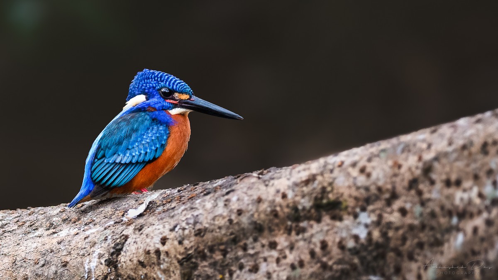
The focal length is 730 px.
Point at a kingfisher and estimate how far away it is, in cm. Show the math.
Location: (144, 137)
Edge pixels: (74, 206), (189, 86)
Apparent span = sqrt((189 - 74)^2 + (206 - 86)^2) = 166 px
Physical span ≈ 10.2 cm
Depth = focal length * physical span / apparent span = 730 * 10.2 / 166 = 44.9 cm
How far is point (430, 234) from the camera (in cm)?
30.1
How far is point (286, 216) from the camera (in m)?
0.321
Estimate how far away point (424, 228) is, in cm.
30.1
